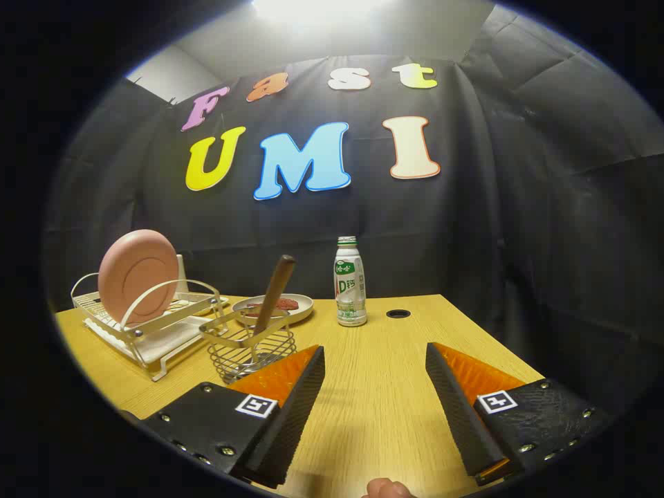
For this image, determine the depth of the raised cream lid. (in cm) Not visible.
Any wooden table in view? Yes.
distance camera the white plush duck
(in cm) No white plush duck visible.
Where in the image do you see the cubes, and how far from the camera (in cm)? Can't see any cubes.
Give me the range from the camera to the spot at pixel (340, 406). (in cm) Around 17.2 cm.
Locate the white drink bottle with one point. (350, 283)
